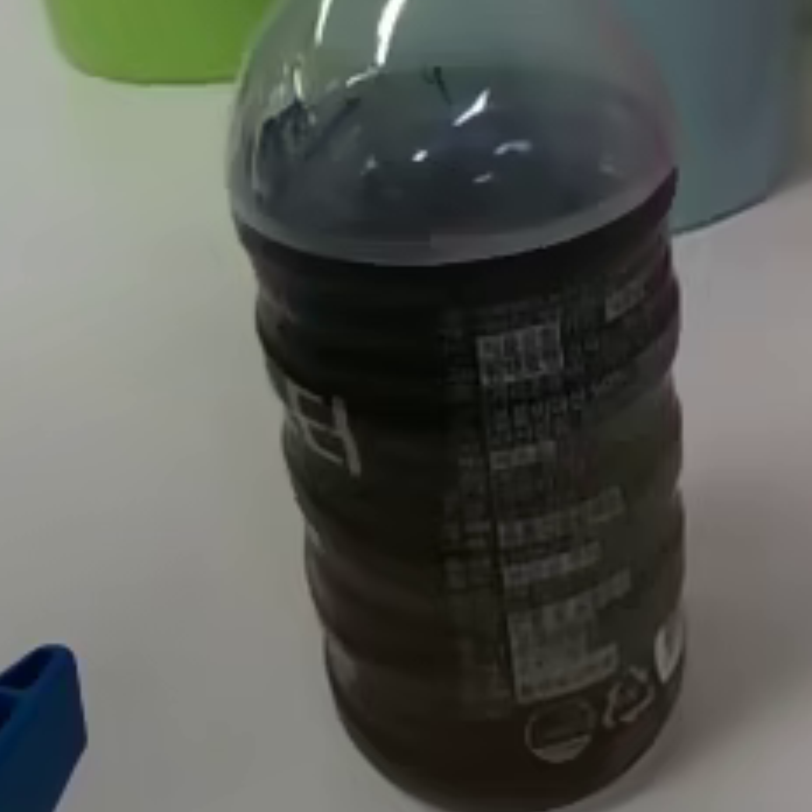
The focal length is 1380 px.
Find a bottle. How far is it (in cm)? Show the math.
Location: (474, 309)
Endpoints: (255, 266), (671, 257)
Size in the image = √((671 - 255)² + (266 - 257)²) = 416 px
Physical size ≈ 6.2 cm
Depth = focal length · physical size / size in the image = 1380 · 6.2 / 416 = 20.6 cm
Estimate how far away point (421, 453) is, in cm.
20.4
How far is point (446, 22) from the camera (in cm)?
18.7
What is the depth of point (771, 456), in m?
0.334
